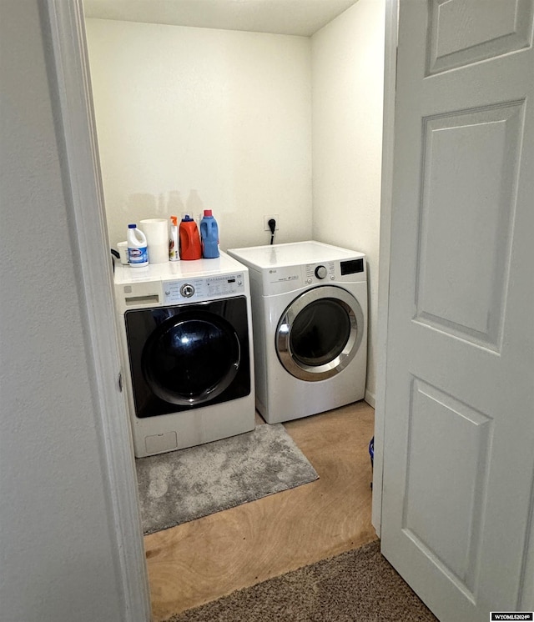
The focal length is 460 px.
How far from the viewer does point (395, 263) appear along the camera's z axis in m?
1.46

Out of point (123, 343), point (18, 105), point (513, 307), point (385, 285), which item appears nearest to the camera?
point (18, 105)

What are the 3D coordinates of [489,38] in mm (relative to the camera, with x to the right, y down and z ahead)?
(498, -610, 1036)

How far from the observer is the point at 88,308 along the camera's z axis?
1.01 m

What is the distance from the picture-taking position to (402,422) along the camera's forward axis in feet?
4.98

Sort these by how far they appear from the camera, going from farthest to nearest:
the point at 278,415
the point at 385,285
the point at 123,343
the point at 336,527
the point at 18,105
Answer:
the point at 278,415 → the point at 123,343 → the point at 336,527 → the point at 385,285 → the point at 18,105

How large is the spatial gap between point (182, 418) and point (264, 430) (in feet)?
1.57

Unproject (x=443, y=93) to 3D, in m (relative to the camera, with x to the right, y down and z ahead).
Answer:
(0.45, -0.56, 1.18)

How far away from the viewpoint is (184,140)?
110 inches

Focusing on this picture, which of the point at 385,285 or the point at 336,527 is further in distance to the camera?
the point at 336,527

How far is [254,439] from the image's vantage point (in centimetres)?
252

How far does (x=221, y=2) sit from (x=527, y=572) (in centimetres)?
265

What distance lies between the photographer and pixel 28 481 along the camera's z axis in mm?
1014

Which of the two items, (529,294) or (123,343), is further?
(123,343)

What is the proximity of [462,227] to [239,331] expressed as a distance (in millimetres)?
1415

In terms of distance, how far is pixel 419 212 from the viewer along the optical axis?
51.7 inches

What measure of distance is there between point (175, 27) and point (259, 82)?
0.56 metres

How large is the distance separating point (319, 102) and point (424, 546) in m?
2.52

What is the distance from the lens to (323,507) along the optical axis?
200 cm

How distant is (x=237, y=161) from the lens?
2932 millimetres

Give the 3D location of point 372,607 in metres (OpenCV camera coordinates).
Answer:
(0.35, 0.97, 1.51)

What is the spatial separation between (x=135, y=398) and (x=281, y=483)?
0.82 m

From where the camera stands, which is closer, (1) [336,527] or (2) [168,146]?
(1) [336,527]
